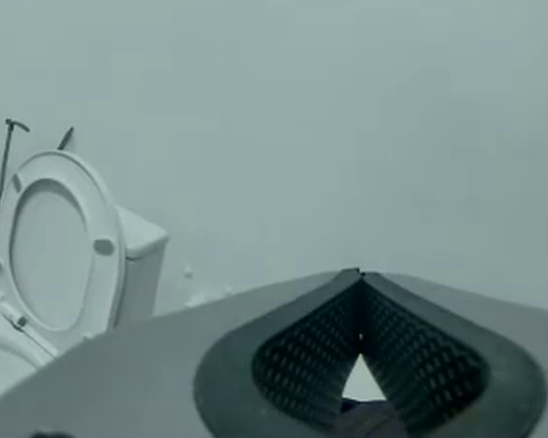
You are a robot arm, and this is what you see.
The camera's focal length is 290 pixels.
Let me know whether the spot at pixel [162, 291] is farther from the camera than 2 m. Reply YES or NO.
NO
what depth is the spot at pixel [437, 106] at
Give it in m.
About 0.682 m from the camera.
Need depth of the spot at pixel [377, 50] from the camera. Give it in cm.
Its depth is about 69.8 cm.
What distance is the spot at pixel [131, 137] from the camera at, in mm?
Depth: 995 mm.
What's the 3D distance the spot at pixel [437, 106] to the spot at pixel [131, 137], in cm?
Roughly 101.4 cm in a straight line.
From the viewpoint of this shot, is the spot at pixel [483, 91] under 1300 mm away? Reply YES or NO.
YES
